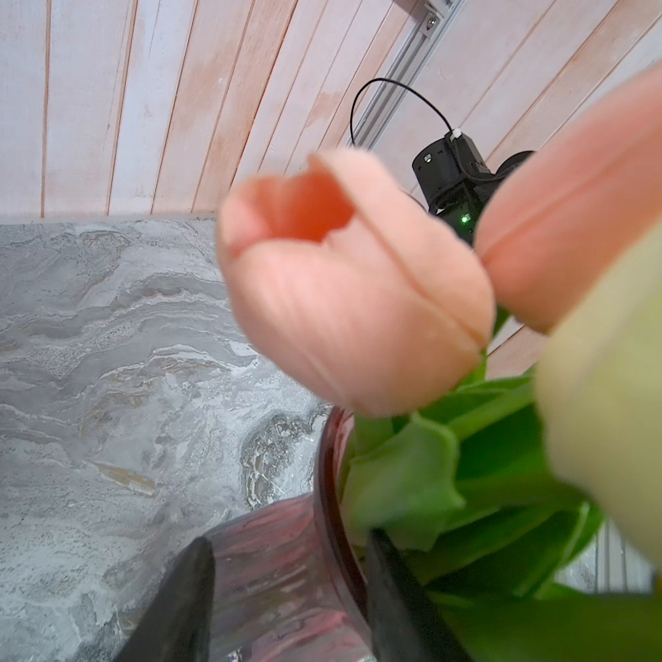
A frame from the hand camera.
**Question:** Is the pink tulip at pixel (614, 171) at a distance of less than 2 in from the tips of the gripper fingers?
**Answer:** no

